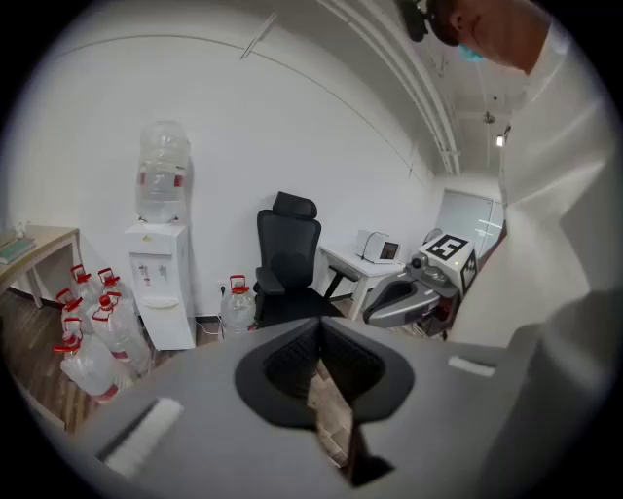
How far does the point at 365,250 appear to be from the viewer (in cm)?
124.1

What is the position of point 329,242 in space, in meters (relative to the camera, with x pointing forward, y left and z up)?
(1.414, -0.161, 0.052)

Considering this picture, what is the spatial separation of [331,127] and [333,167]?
1.209ft

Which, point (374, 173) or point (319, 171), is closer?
point (319, 171)

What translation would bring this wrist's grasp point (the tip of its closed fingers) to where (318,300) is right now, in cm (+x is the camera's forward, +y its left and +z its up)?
(90.7, -3.4, -33.0)

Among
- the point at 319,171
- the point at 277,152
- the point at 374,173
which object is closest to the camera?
the point at 277,152

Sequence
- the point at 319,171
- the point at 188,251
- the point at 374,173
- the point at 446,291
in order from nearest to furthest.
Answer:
1. the point at 446,291
2. the point at 188,251
3. the point at 319,171
4. the point at 374,173

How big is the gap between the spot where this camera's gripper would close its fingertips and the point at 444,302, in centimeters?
19.2

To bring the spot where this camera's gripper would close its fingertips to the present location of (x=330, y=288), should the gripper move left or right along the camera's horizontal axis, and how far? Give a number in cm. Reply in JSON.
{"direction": "right", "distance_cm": 12.2}

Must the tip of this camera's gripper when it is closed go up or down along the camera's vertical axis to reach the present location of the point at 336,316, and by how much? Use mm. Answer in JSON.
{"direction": "down", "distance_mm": 384}

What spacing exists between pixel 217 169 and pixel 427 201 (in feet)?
11.724

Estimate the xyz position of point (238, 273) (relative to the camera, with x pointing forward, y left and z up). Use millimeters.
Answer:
(1051, 571, -200)

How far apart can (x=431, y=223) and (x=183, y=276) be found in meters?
4.148

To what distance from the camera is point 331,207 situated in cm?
131.8

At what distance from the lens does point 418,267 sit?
0.211 meters

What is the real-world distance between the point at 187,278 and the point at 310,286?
1.053 metres

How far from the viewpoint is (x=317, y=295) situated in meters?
1.076

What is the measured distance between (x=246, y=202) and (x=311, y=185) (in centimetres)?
52.9

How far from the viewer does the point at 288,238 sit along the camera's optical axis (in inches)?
41.01

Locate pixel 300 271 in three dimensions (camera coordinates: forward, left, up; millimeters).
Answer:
(1102, 97, -183)

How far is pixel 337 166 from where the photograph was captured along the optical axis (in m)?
1.227

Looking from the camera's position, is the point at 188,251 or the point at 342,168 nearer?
the point at 188,251

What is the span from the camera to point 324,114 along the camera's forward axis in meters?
1.004

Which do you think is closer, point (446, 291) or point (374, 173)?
point (446, 291)

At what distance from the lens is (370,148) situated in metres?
1.369

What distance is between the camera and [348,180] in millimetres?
1341

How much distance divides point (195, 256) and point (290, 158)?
98.7cm
